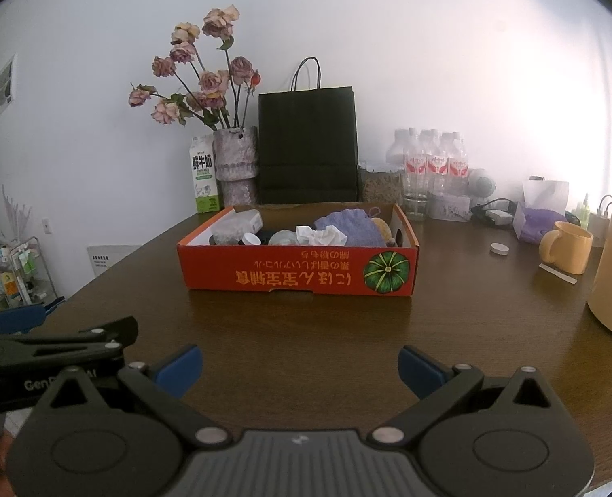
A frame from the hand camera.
Quick check: how far is the spot at (182, 194) from the spot at (90, 356)? Use inches. Format: JSON Answer: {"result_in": 39.9}
the camera and the spot at (180, 166) less than 50 in apart? Format: JSON Answer: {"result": true}
Distance of the spot at (142, 346) from the lens? Use inches. Format: JSON Answer: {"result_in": 12.3}
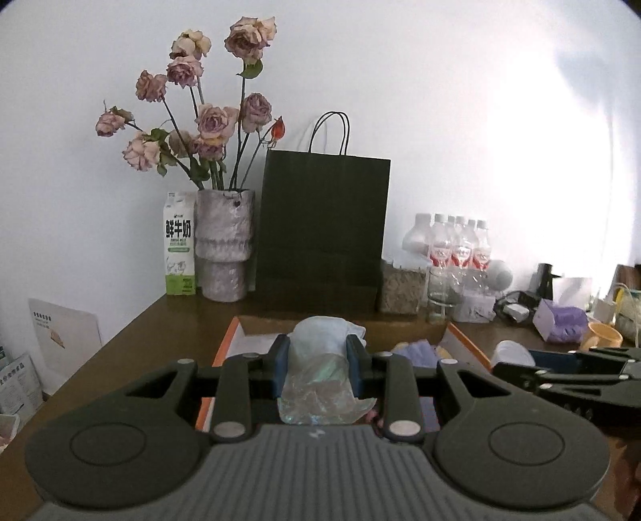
Quick check: how far is the spot at (250, 344) from the spot at (292, 417)? Use inches. Format: JSON Answer: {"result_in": 9.7}
the camera and the spot at (170, 83) less than 40 in apart? Format: JSON Answer: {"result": true}
Distance of the spot at (544, 170) from the lens? Use inches. Format: JSON Answer: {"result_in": 25.9}
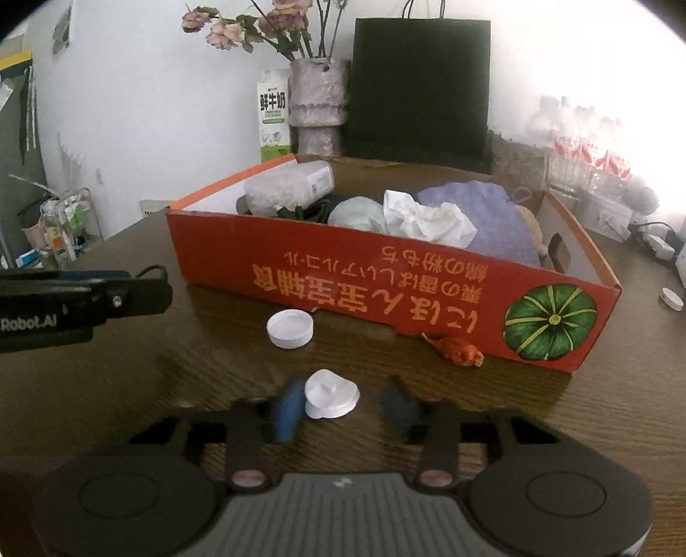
Quick check: how far is the spot at (191, 127) from the spot at (155, 348)? Use inches. Format: JSON Answer: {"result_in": 36.1}
the camera and the spot at (191, 127) less than 70 in apart? Format: JSON Answer: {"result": true}
Distance of the spot at (235, 360) from the lens? Use inches. Format: JSON Answer: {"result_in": 7.8}
